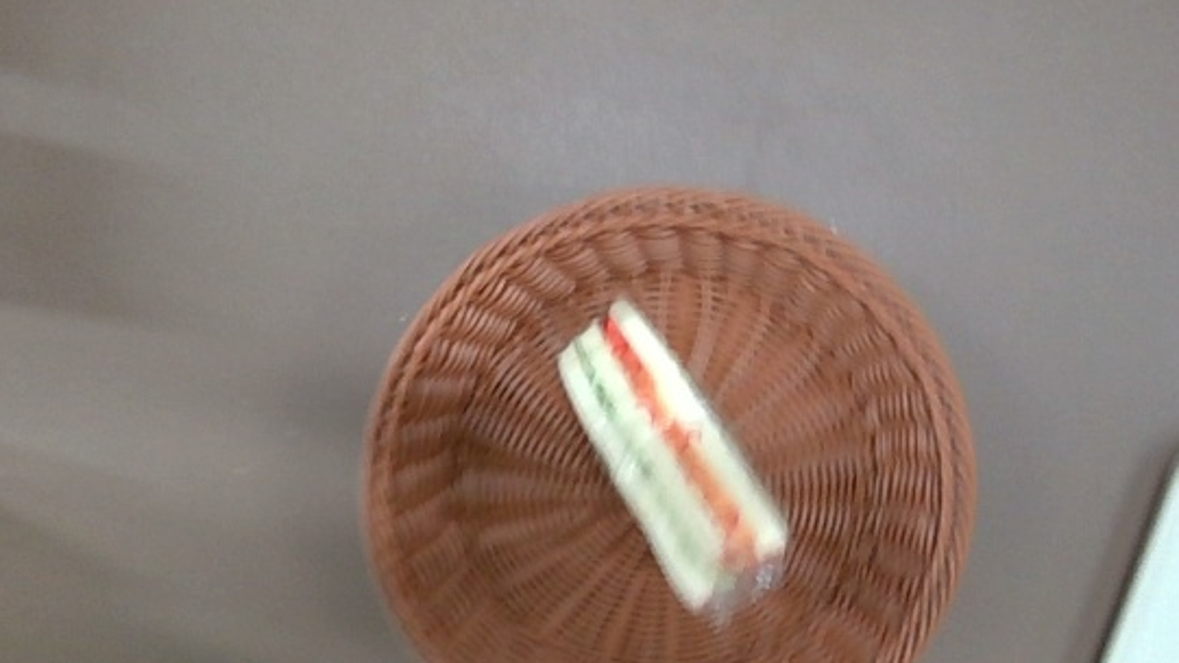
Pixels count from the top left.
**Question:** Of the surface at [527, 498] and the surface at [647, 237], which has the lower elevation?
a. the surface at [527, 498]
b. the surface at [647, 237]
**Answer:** a

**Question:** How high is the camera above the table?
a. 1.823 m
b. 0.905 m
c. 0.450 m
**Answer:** c

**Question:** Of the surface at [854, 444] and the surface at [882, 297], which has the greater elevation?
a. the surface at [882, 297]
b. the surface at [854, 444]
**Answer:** a

